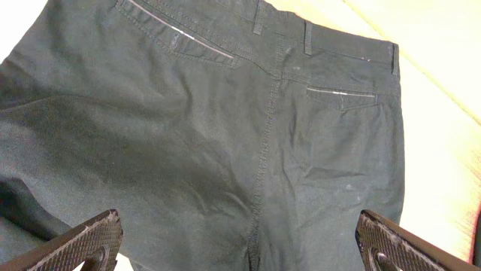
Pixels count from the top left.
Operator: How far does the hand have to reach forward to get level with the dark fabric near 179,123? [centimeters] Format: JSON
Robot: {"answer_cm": 17.9}
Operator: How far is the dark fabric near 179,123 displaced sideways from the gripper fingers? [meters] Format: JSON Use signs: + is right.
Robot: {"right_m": -0.068}
